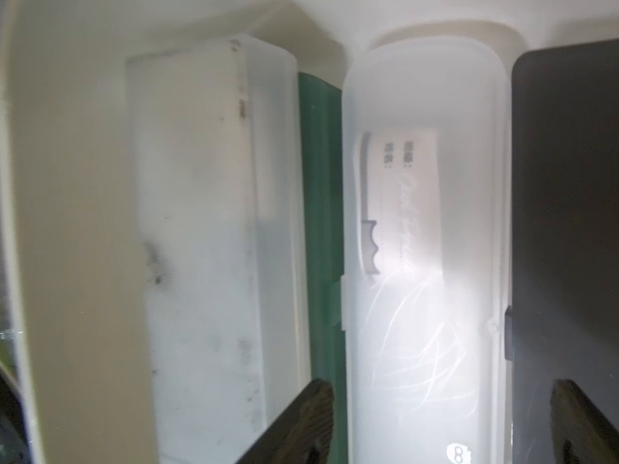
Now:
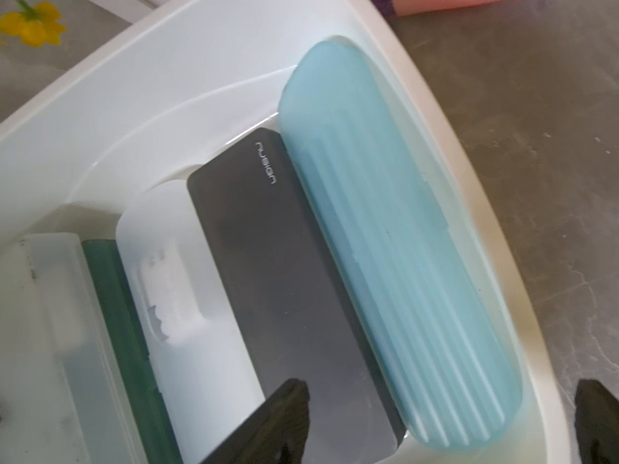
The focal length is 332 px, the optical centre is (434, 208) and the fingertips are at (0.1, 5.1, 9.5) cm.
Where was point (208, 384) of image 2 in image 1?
[412, 358]
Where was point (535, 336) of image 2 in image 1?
out of view
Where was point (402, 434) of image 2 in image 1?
out of view
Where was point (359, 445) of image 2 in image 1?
out of view
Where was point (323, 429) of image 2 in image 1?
out of view
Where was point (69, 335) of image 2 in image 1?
[265, 207]
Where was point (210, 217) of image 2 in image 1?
[536, 153]
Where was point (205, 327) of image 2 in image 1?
[438, 287]
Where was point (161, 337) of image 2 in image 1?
[369, 268]
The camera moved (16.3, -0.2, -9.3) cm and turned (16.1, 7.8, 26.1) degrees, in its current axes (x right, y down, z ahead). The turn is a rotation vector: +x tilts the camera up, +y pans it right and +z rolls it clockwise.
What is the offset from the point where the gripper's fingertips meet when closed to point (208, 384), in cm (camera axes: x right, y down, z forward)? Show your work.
Same point in image 1: (412, 358)
Lens distortion: small
Without the rotation = (412, 358) rotated by (-16.1, -7.8, -26.1) degrees = (465, 492)
Disparity in x = 465 − 208 = 257 px
Pixels from centre = 465 − 434 = 31 px
Depth = (focal length × move right − pixels from centre × move ahead) / disparity = (332 × 16.3 − 31 × (-9.3)) / 257 = (5411.6 − (-288.3)) / 257 = 5699.9 / 257 = 22.2 cm
Right of the camera ≈ -15.2 cm
Down from the camera ≈ 11.0 cm
From the fingertips = (right, down, depth) − fingertips = (-15.2, 11.0, 22.2) − (0.1, 5.1, 9.5) = (-15.3, 5.9, 12.7) cm
Would the fingertips close on that exact spot? no
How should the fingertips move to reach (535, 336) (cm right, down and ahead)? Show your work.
Same point in image 1: out of view, so can't triangulate
Depth by eye ≈ 12.5 cm
Right of the camera ≈ 3.8 cm
Down from the camera ≈ 4.5 cm
From the fingertips = (right, down, depth) − fingertips = (3.8, 4.5, 12.5) − (0.1, 5.1, 9.5) = (3.7, -0.6, 3.0) cm
Would the fingertips close on that exact spot? no
